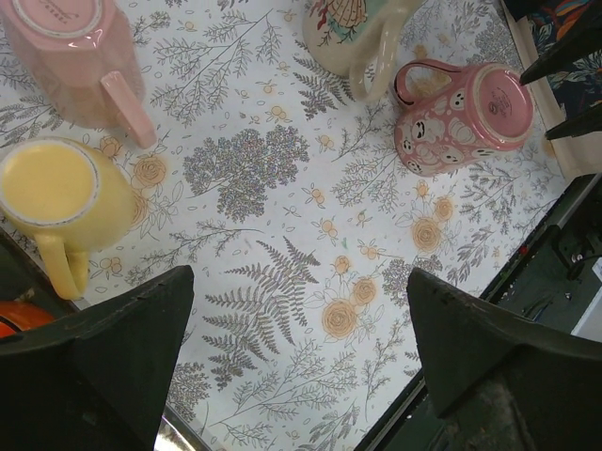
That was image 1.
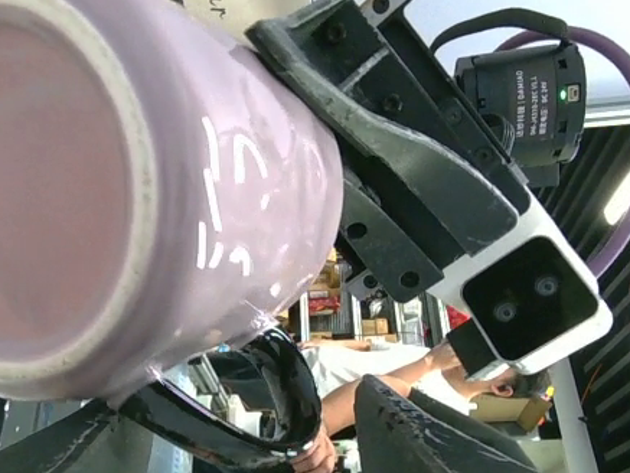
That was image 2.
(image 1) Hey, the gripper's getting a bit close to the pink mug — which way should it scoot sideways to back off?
left
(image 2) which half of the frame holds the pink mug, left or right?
left
